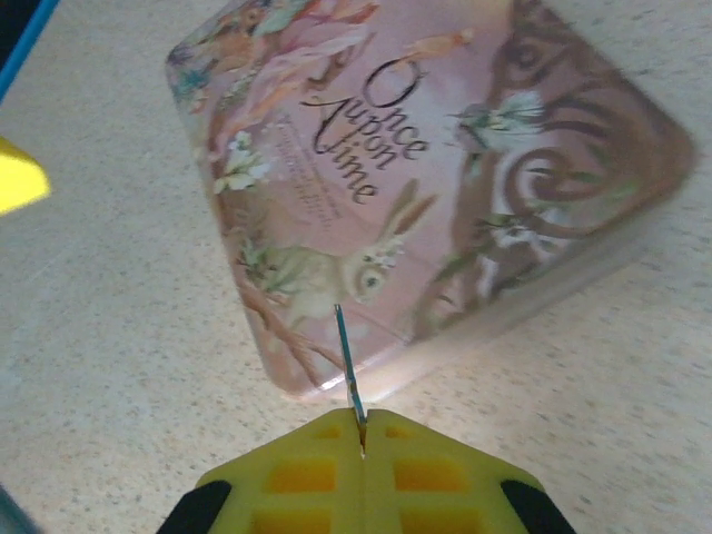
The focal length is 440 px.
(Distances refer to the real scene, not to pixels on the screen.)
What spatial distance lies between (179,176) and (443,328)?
0.987 ft

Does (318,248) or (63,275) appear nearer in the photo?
(318,248)

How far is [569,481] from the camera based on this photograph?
0.199 m

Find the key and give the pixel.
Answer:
[347, 355]

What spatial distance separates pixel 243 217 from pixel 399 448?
0.535ft

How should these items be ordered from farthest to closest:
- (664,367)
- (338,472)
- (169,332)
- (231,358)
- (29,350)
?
(29,350) → (169,332) → (231,358) → (664,367) → (338,472)

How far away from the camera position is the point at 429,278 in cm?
16.5

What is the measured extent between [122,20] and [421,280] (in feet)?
1.759

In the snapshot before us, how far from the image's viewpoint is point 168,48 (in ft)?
1.453

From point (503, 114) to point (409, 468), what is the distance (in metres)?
0.147

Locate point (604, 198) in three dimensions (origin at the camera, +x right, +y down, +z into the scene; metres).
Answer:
(0.084, -0.025, 0.147)

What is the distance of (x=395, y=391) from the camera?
24.2 centimetres

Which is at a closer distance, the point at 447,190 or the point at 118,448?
the point at 447,190

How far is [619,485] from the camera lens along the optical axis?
0.191 meters

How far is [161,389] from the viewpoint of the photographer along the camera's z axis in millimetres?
311

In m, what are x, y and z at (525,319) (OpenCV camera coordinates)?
(0.088, 0.025, 0.227)

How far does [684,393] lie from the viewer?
0.191m

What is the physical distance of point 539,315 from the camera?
0.225 m
